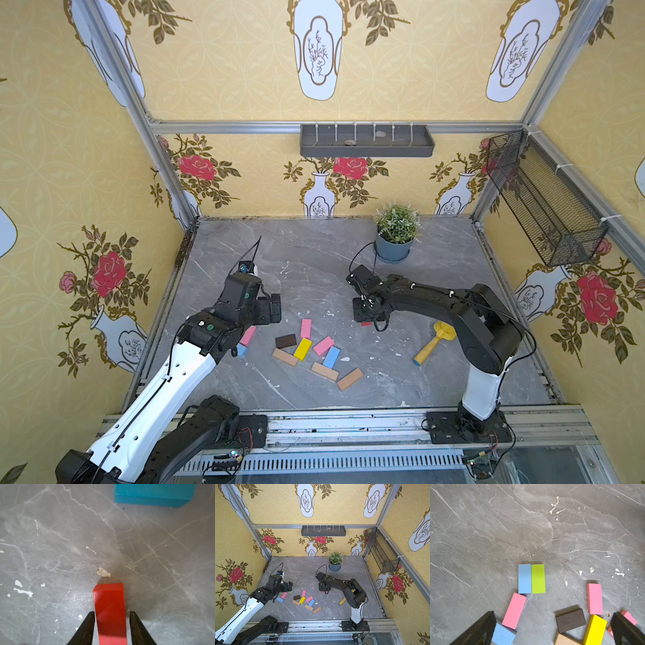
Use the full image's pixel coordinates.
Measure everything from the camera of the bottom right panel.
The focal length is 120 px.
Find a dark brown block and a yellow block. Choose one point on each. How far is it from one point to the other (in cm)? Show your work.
Dark brown block: pixel (571, 620), depth: about 25.1 cm
Yellow block: pixel (595, 633), depth: about 24.8 cm
Difference in the image plane: about 5.4 cm
Depth difference = 25.1 - 24.8 = 0.3 cm
Distance = sqrt(difference in the image plane^2 + depth difference^2) = sqrt(5.4^2 + 0.3^2) = 5.4 cm
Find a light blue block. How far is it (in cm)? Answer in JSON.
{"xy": [524, 578], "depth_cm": 26.7}
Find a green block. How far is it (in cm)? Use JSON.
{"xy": [538, 578], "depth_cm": 26.9}
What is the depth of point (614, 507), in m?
0.362
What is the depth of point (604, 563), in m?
0.309
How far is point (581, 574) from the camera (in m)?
0.296
